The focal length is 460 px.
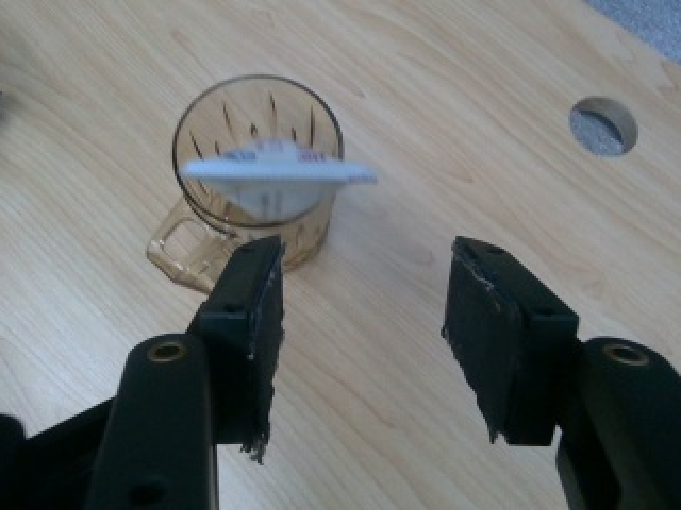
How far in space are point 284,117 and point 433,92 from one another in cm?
14.7

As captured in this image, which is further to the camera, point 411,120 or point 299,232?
point 411,120

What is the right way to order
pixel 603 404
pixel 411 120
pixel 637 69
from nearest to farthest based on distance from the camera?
pixel 603 404
pixel 411 120
pixel 637 69

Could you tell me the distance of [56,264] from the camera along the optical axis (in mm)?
284

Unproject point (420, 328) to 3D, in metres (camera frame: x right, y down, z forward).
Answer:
(0.049, 0.046, 0.291)

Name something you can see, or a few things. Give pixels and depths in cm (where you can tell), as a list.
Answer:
- tube (279, 179)
- cup (250, 228): 19.7 cm

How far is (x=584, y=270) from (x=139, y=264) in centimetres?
28.8

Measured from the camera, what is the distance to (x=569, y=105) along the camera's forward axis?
0.345 m

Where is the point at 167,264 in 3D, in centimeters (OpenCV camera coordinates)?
(-7.9, 0.4, 20.7)

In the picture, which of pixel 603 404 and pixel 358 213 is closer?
pixel 603 404

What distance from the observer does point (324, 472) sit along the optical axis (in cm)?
26.3

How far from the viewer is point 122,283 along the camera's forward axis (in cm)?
28.4

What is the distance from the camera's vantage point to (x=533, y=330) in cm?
7.4

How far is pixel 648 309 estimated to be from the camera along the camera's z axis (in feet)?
1.002

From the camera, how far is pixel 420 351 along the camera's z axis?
287mm

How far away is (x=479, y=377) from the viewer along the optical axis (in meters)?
0.091

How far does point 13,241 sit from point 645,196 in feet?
1.394

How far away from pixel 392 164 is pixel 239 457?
21.1 centimetres
